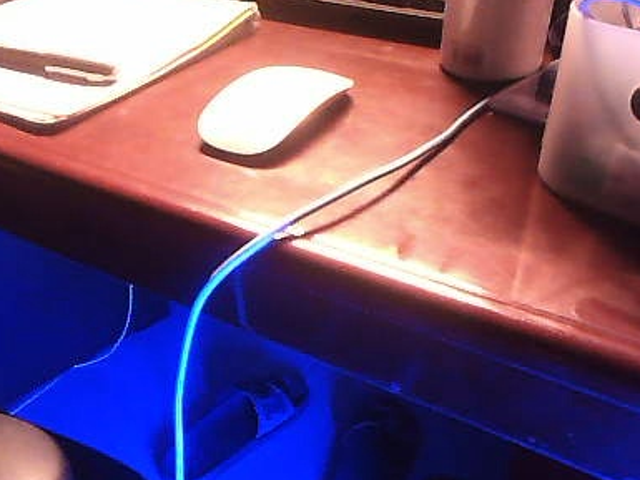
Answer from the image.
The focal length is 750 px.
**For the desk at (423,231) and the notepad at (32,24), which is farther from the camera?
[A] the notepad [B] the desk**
A

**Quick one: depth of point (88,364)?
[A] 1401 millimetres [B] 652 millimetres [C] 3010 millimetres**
A

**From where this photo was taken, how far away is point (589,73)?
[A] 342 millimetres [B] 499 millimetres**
A

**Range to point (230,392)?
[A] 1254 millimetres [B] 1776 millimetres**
A

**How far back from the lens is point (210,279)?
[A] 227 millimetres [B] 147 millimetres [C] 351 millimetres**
C

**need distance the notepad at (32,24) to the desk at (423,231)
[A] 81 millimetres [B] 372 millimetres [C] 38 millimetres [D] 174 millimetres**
B

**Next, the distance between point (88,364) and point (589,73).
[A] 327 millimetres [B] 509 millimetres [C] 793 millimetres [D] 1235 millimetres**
D

